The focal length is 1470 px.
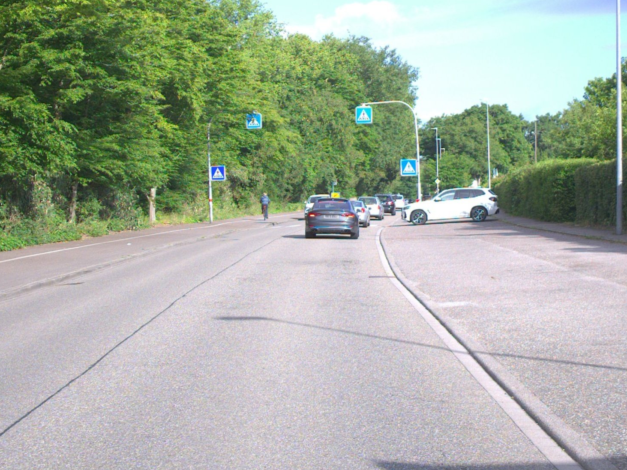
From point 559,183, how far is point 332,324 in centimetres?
4263

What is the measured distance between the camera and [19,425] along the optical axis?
10.1 metres

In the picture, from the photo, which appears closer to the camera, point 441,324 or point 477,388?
point 477,388

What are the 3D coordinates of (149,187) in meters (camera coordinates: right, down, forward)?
(-7.86, -2.30, 70.43)

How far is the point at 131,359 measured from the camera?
1407 cm

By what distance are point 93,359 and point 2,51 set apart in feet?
111

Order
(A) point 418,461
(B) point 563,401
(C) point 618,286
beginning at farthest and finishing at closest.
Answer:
(C) point 618,286 > (B) point 563,401 > (A) point 418,461

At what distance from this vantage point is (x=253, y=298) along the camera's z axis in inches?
852

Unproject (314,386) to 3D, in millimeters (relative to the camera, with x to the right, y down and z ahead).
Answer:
(8, 1207, 11811)

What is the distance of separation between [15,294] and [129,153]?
118 ft

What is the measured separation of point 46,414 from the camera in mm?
10500

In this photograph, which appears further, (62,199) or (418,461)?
(62,199)

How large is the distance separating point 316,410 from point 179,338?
5574mm

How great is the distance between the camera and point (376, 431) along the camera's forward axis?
9.68 metres

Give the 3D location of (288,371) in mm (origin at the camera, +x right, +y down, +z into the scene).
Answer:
(-219, 1186, 12818)

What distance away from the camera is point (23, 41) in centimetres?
4618

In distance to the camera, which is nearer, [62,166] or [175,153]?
[62,166]

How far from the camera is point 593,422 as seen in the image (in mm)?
9723

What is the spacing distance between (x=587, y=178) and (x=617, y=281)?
34.0 meters

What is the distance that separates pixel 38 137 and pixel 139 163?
15001mm

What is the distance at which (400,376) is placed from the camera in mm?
12443

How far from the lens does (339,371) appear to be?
12753mm

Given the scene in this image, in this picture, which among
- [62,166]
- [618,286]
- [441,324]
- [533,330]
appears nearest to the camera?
[533,330]
